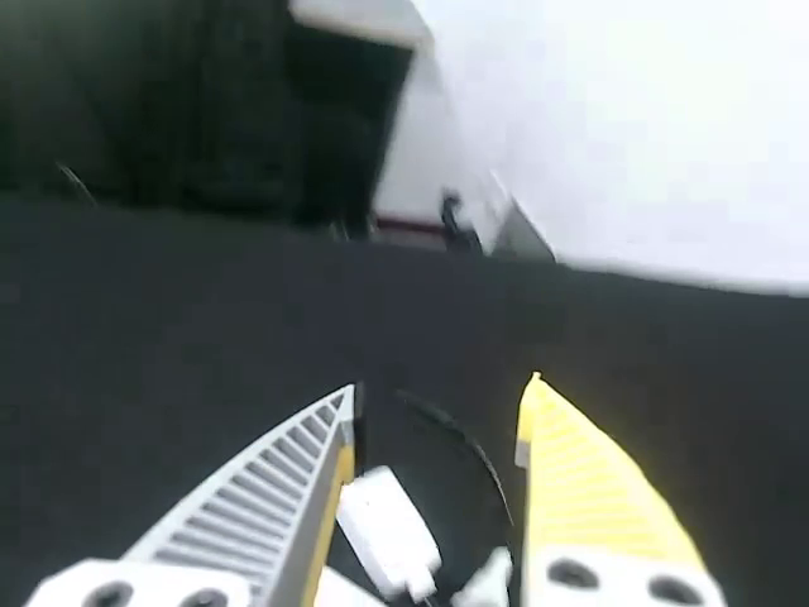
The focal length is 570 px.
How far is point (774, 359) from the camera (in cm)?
46.4
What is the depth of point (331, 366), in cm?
34.8
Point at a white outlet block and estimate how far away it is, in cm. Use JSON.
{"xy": [387, 533], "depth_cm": 25.3}
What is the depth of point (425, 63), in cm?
128.7
